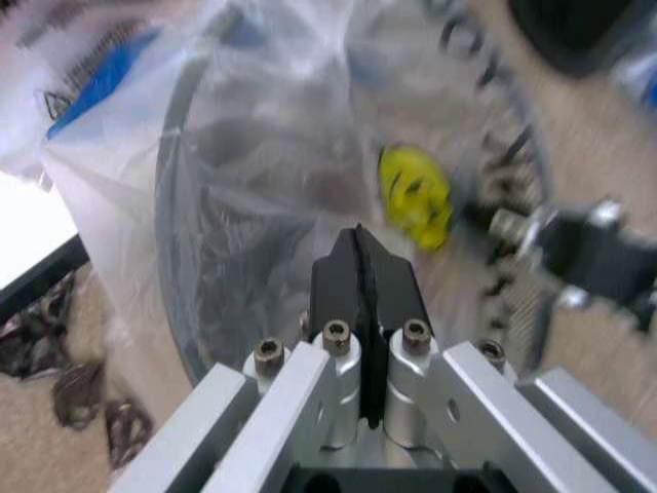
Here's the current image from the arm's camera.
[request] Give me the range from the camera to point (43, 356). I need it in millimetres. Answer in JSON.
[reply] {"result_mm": 463}
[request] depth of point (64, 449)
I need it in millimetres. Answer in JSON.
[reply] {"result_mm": 443}
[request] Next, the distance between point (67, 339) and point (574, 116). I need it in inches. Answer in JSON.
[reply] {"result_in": 35.6}
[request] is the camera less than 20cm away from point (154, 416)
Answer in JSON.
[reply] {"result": false}
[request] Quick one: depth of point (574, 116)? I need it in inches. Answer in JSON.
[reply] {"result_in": 24.7}
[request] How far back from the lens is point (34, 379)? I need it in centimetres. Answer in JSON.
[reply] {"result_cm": 45.6}
